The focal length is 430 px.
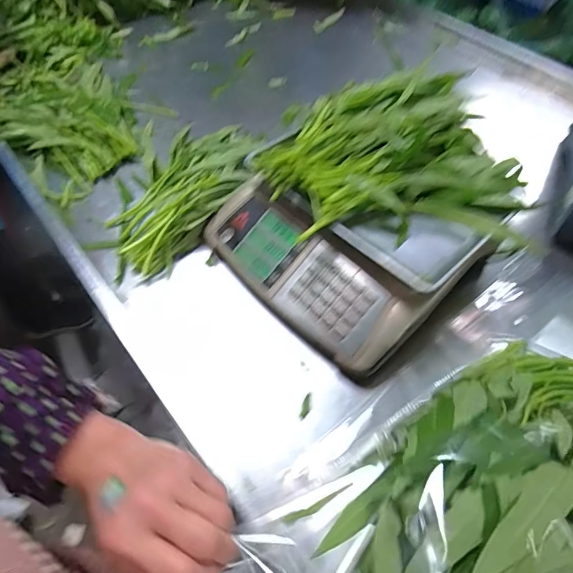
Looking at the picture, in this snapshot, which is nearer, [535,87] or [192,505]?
[192,505]

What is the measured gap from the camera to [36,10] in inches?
42.36

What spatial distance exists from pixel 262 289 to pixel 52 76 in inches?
28.63

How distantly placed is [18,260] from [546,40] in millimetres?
2143

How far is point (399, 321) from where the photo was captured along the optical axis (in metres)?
0.534

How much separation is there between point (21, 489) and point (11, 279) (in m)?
1.397

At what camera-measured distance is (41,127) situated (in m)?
0.767

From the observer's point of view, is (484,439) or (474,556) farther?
(484,439)

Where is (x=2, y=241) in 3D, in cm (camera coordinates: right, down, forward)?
(-94.6, -14.9, 142.3)

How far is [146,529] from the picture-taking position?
26.3 centimetres

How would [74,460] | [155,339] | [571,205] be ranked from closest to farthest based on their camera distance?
[74,460]
[155,339]
[571,205]

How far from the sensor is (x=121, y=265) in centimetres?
65.9

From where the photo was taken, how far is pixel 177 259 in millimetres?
668

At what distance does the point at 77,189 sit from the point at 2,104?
303 millimetres

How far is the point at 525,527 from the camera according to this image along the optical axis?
300 millimetres

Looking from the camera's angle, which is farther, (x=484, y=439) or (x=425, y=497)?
(x=484, y=439)

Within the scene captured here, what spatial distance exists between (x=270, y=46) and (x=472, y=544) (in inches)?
45.13

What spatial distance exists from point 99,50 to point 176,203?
0.629 metres

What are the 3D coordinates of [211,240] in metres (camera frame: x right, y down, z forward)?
(-0.115, -0.070, 0.654)

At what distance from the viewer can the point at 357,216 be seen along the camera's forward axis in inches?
22.97

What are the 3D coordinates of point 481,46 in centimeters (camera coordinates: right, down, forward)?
(48.1, -59.2, 105.6)

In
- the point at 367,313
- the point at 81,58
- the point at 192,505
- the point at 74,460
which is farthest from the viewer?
the point at 81,58

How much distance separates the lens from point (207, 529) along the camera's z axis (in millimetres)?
273
